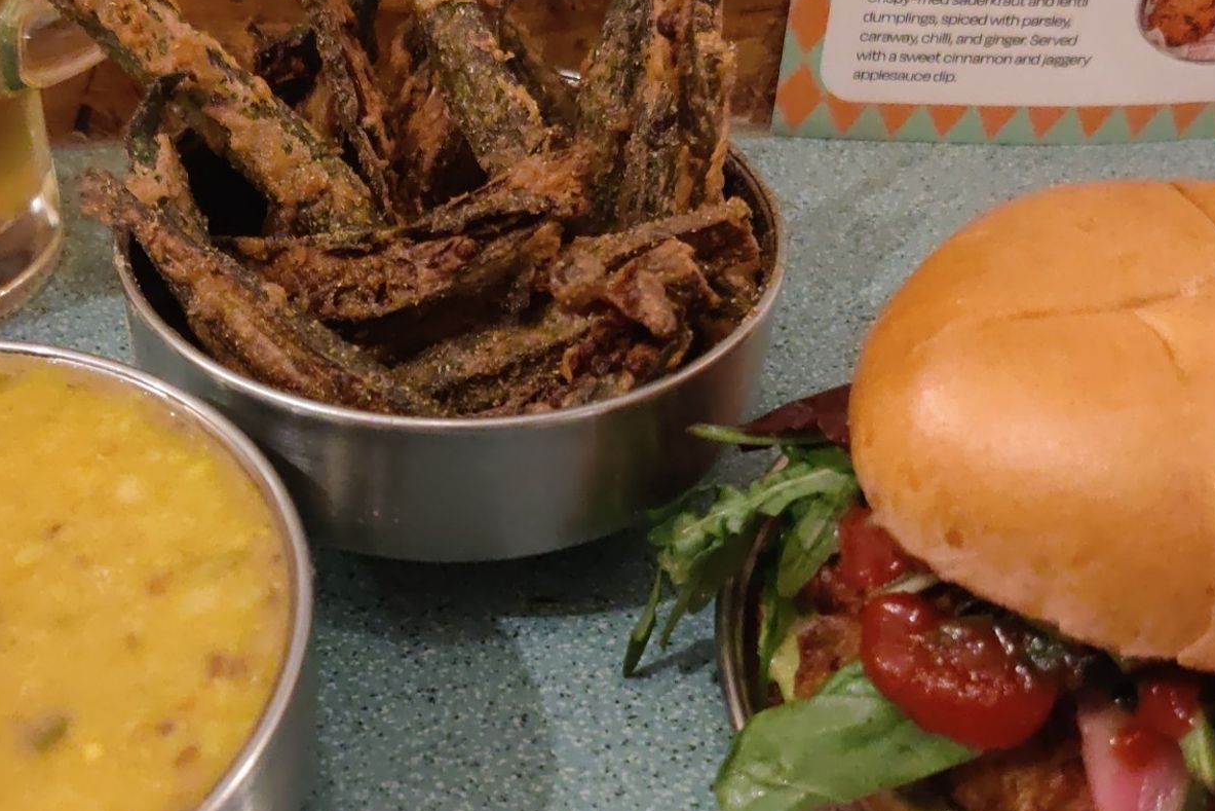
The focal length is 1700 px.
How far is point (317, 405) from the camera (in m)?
0.279
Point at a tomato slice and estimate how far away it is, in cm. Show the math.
Position in the image: (952, 673)
Endpoints: (860, 618), (1042, 725)
Span in the image = √((1042 - 860)² + (725 - 618)²) = 211 px
Physical span ≈ 3.2 cm
Depth = focal length × physical span / span in the image = 1700 × 3.2 / 211 = 25.8 cm
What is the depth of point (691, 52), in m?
0.325
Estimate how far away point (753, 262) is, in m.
0.309
